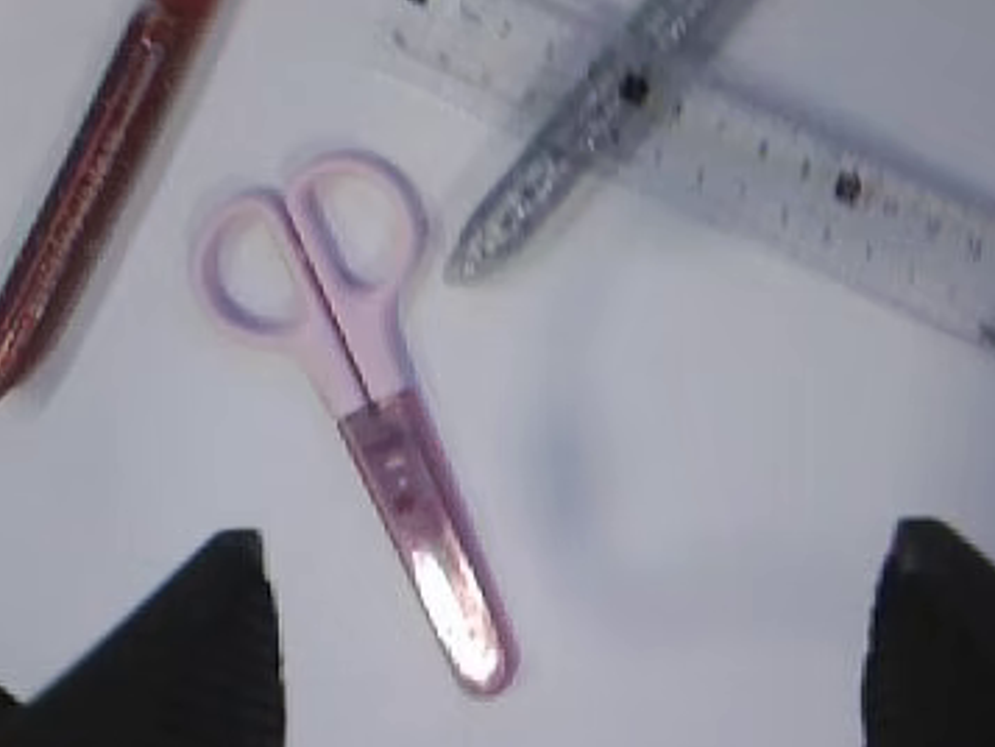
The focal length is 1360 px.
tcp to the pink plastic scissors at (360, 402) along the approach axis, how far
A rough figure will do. 7 in.
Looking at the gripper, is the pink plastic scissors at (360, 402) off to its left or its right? Left.
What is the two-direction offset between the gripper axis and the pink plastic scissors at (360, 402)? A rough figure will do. Left by 2 in, then down by 3 in.
